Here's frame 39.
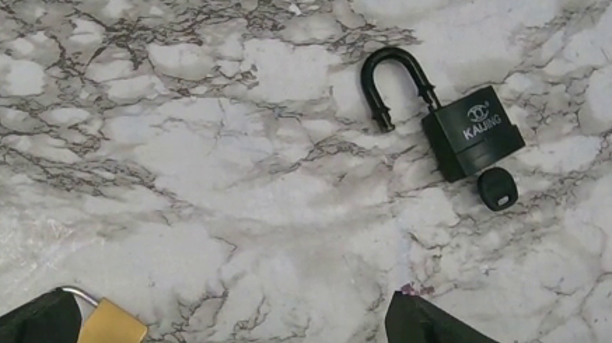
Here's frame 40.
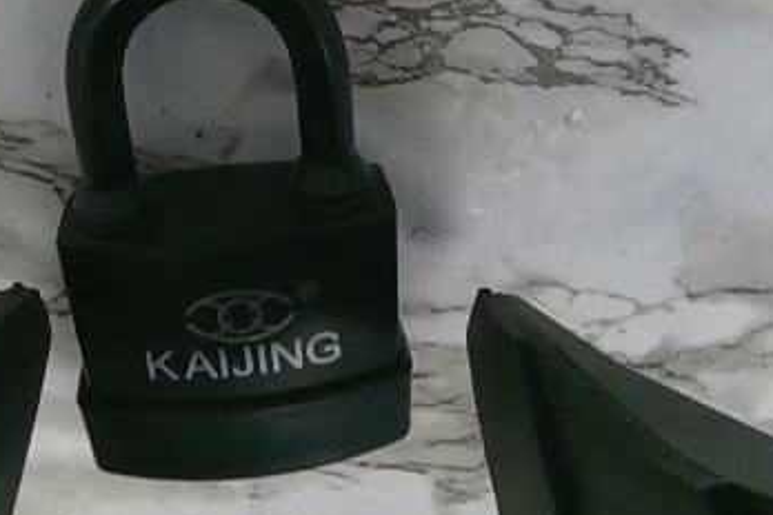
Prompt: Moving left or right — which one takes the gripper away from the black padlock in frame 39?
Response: left

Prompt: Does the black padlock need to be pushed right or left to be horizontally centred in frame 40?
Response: right

